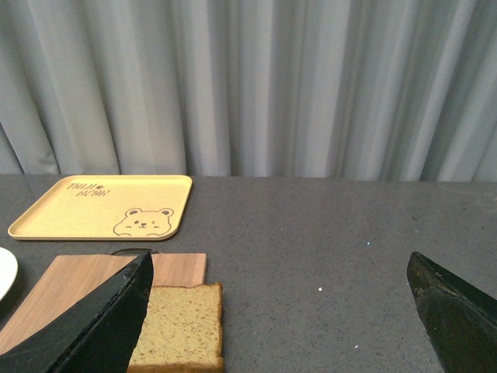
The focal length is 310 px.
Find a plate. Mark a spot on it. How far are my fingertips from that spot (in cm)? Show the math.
Where the fingertips would meet: at (273, 259), depth ≈ 10.0 cm
Plate: at (87, 207), depth ≈ 63.3 cm
Ahead = object depth − fingertip depth = 63.3 − 10.0 = 53.3 cm
Right of the fingertips ≈ -34.0 cm
Down from the fingertips ≈ 1.4 cm
Straight-line distance = √(ahead² + right² + down²) = √(53.3² + (-34.0)² + 1.4²) = 63.2 cm
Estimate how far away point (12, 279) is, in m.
0.43
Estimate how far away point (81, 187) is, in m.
0.70
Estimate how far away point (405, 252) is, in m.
0.51
